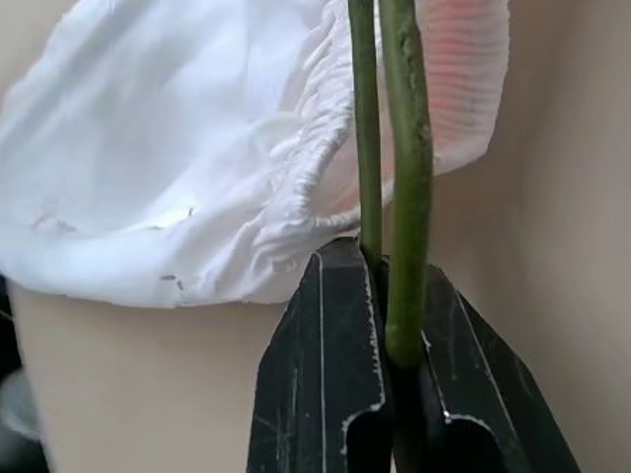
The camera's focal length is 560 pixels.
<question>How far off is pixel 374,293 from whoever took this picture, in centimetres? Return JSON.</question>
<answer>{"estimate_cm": 7.1}</answer>
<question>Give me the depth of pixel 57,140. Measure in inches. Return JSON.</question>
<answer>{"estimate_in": 11.2}</answer>
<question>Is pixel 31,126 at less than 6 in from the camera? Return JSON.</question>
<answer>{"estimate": false}</answer>
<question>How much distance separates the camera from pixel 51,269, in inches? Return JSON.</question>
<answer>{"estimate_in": 9.1}</answer>
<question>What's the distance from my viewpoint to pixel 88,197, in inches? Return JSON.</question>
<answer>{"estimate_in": 9.3}</answer>
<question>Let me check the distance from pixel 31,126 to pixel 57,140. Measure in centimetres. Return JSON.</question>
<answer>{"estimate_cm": 4.5}</answer>
